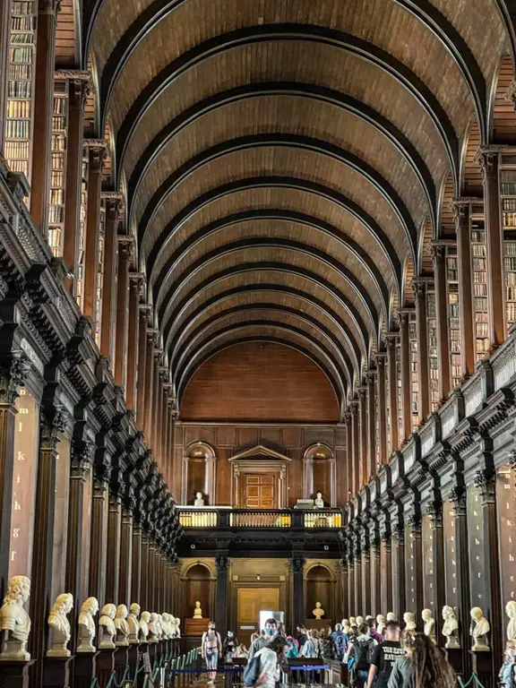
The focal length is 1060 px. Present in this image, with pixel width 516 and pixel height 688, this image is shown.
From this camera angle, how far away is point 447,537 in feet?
81.4

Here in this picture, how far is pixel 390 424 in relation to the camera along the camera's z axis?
1342 inches

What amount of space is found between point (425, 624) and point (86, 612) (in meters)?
8.80

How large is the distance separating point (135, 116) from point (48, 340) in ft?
34.0

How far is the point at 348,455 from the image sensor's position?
46.8 m

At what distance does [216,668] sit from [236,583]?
16722 millimetres

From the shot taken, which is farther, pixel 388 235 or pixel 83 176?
pixel 388 235

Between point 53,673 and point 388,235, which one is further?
point 388,235

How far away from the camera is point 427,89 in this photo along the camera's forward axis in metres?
24.5

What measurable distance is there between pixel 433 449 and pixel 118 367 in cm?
761

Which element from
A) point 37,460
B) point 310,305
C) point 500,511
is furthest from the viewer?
point 310,305

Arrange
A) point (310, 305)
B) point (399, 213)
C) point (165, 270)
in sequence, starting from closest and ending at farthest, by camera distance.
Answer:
point (399, 213) → point (165, 270) → point (310, 305)

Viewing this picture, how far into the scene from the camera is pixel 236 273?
4131 cm

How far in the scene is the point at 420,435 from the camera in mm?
27312

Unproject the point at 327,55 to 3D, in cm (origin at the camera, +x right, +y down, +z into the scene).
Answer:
(173, -719, 2641)

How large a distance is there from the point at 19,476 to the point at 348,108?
15721 millimetres

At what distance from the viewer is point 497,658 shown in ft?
63.5

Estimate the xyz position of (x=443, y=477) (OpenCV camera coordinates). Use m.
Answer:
(4.32, 3.09, 24.64)

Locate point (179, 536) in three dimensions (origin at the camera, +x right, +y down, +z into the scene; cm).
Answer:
(-323, 792, 4375)

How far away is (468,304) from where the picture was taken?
23.0 metres

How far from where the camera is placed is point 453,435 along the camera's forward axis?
74.0ft

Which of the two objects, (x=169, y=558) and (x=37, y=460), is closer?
(x=37, y=460)

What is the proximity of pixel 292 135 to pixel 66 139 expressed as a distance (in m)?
13.6
